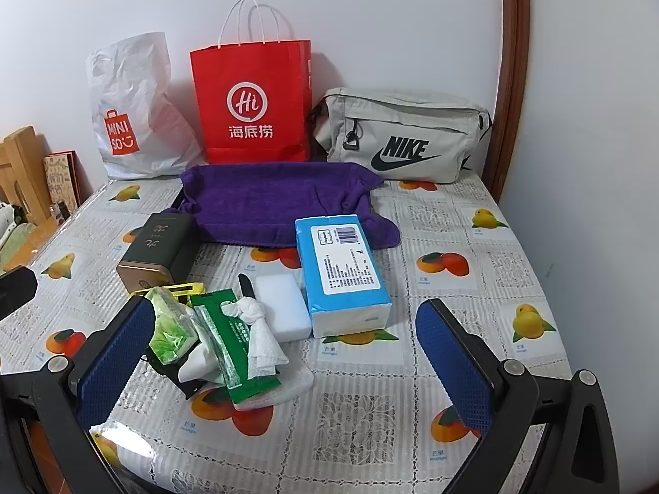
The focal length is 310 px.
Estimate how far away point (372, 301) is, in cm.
30.6
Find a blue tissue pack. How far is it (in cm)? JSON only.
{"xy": [348, 295], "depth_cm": 31.3}
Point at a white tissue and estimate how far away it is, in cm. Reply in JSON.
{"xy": [267, 352], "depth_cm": 27.9}
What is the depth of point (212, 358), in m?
0.277
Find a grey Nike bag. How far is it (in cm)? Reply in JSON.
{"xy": [420, 135], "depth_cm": 55.9}
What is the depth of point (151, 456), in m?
0.209
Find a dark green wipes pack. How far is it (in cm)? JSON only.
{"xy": [228, 332], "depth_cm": 30.3}
